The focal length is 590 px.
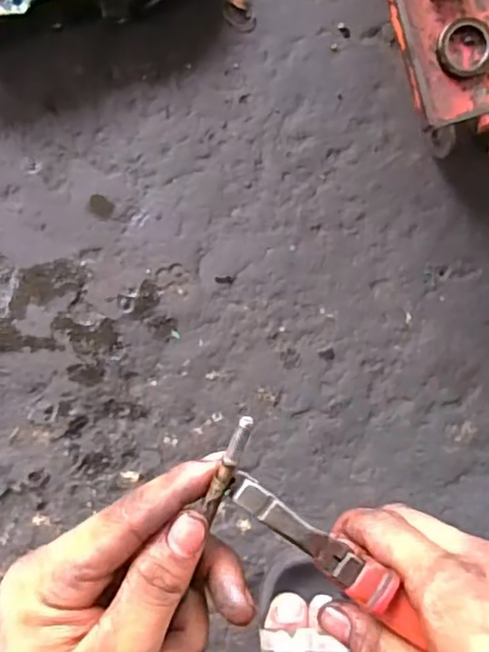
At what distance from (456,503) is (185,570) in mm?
320

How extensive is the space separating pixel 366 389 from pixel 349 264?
0.100 meters

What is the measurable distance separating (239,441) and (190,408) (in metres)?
0.246

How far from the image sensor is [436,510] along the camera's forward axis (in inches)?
18.71

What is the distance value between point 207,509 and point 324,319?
10.11 inches

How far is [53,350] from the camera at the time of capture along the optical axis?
0.450 m

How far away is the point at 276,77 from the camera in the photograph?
17.57 inches

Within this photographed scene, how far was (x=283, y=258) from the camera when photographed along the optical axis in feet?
1.499

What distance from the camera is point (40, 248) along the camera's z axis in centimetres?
44.4

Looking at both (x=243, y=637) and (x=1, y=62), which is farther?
(x=243, y=637)

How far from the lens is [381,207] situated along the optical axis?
0.458 m

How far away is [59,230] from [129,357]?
0.354 ft

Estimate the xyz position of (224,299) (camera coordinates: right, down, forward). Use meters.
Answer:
(-0.015, -0.021, 0.456)

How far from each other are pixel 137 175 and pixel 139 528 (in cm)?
29.6

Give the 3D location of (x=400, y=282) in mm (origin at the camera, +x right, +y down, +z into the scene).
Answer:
(123, -35, 463)

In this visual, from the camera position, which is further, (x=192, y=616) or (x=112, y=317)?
(x=112, y=317)

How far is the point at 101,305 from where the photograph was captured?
44.9 cm

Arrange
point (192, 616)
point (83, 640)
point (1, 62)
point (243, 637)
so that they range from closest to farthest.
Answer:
point (83, 640) < point (192, 616) < point (1, 62) < point (243, 637)

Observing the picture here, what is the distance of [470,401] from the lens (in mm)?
472

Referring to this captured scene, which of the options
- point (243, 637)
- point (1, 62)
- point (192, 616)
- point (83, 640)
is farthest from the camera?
point (243, 637)

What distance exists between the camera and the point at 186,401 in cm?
46.3

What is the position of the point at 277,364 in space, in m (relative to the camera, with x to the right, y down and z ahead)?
(0.026, 0.030, 0.464)

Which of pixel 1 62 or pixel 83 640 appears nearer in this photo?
pixel 83 640
